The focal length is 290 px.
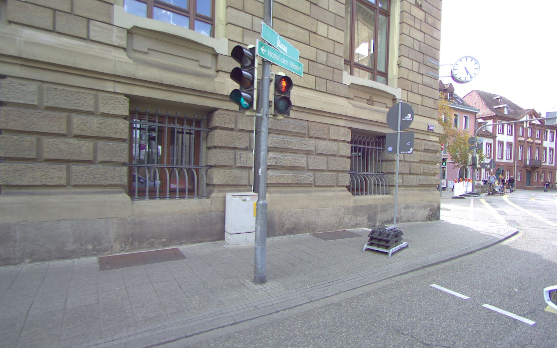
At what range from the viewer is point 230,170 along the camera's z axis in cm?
612

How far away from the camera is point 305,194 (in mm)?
6926

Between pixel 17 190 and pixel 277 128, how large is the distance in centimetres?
463

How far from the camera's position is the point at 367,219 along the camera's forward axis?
824cm

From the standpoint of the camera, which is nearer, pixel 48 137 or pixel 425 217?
pixel 48 137

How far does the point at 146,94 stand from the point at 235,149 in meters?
1.97

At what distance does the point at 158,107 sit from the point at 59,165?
6.62ft

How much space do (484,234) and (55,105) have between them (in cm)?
988

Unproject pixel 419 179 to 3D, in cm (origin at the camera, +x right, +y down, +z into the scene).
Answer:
(476, 13, 977)

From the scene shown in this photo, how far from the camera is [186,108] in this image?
6.10 meters

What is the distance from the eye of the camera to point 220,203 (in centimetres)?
591

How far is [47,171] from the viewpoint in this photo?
14.6 feet

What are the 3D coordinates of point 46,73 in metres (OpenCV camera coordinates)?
(-3.58, -1.51, 4.37)

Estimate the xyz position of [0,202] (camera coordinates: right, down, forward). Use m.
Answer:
(-3.99, 0.37, 4.06)

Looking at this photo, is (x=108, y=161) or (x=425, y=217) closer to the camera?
(x=108, y=161)

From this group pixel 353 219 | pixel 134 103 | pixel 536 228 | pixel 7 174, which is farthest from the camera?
pixel 536 228

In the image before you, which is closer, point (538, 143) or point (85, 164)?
point (85, 164)

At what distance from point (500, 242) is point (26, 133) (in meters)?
9.93

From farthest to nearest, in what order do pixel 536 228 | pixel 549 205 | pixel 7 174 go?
pixel 549 205
pixel 536 228
pixel 7 174

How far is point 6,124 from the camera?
414cm

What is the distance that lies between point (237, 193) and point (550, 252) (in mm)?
6733

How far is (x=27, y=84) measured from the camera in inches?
167

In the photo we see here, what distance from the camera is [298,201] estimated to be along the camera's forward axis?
681 centimetres
